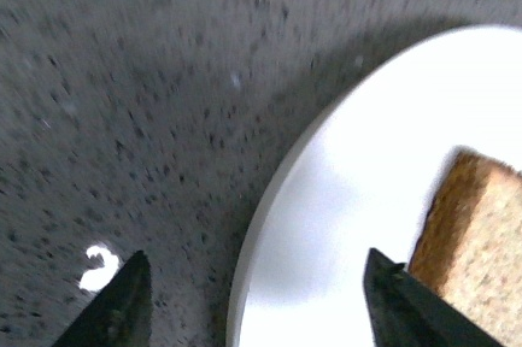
lateral move to align with the bread at (504, 243) = Right 8.6 centimetres.
wrist cam up-down from the gripper's centerline to the plate at (497, 90) = Up 0.8 centimetres.
side shift to align with the plate at (497, 90) = Right 9.6 centimetres.
